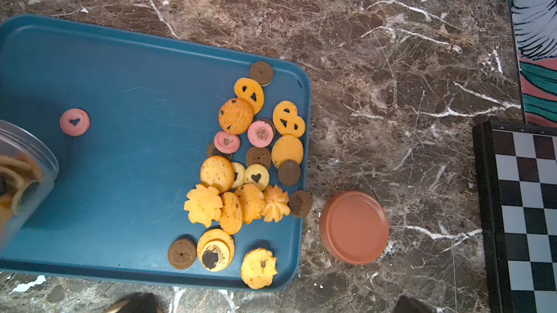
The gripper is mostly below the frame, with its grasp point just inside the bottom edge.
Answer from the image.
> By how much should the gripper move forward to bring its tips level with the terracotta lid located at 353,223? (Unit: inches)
6.9 in forward.
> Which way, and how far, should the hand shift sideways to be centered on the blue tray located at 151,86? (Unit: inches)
Close to 6.1 in left.
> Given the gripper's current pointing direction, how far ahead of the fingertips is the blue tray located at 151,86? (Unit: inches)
Approx. 10.0 in.
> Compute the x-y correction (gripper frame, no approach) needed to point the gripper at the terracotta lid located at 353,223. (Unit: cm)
It's 9.5 cm right and 10.0 cm down.
